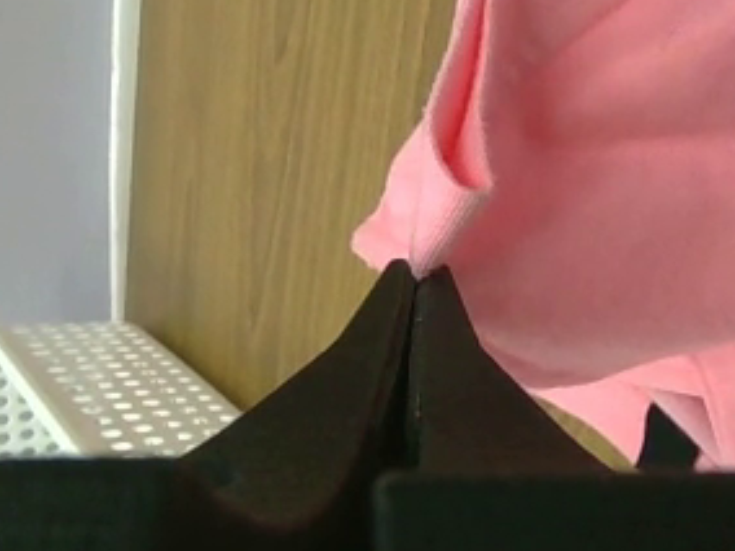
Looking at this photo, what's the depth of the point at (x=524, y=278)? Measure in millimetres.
163 millimetres
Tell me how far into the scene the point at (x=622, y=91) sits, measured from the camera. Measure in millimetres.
170 millimetres
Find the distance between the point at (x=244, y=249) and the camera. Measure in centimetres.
44.0 centimetres
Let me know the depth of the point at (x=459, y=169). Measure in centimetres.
15.8 centimetres
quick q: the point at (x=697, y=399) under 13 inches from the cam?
yes
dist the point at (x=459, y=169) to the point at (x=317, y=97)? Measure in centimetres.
21.5 centimetres
